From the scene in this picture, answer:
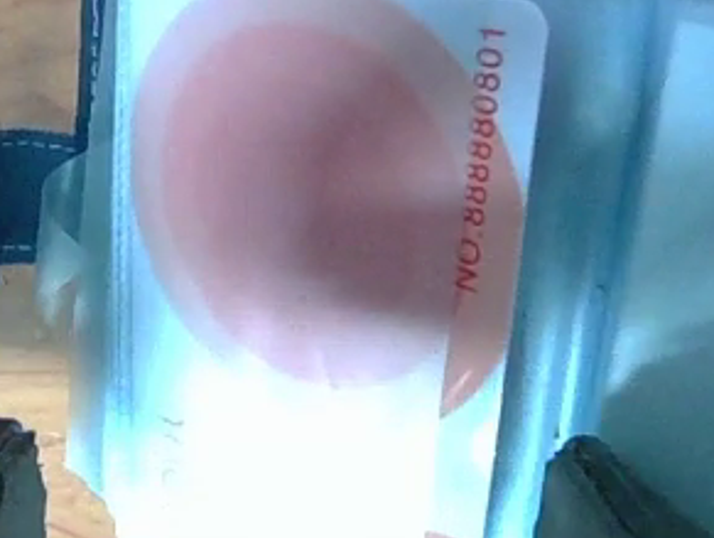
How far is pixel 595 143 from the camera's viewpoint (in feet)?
0.293

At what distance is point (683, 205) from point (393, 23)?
0.032 metres

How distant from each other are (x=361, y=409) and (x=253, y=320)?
0.056 ft

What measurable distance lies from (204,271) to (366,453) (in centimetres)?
2.9

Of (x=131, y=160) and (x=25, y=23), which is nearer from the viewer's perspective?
(x=131, y=160)

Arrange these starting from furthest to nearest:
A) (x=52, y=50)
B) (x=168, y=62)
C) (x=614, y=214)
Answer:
(x=52, y=50)
(x=168, y=62)
(x=614, y=214)

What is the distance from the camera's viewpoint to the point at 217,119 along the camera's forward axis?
0.111 metres

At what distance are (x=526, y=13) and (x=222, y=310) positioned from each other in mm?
55

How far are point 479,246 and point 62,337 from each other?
7.6cm

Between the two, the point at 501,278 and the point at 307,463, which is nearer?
the point at 501,278

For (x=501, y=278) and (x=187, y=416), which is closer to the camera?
(x=501, y=278)

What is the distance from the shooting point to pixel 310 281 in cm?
11.0

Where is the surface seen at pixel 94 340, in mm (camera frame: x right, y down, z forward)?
(-38, 10, 138)

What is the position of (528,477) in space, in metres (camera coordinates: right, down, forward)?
(0.017, 0.021, 0.104)

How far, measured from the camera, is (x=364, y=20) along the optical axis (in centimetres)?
9.5

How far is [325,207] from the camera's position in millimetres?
105

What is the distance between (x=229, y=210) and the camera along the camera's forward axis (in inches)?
4.48

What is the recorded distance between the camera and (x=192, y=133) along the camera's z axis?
0.114m

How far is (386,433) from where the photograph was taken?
0.110m

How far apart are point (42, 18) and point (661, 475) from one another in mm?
110

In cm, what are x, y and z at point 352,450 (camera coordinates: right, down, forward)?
(-0.1, 2.0, 11.4)

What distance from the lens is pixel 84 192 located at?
134 mm

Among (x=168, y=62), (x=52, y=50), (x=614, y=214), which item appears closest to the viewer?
(x=614, y=214)
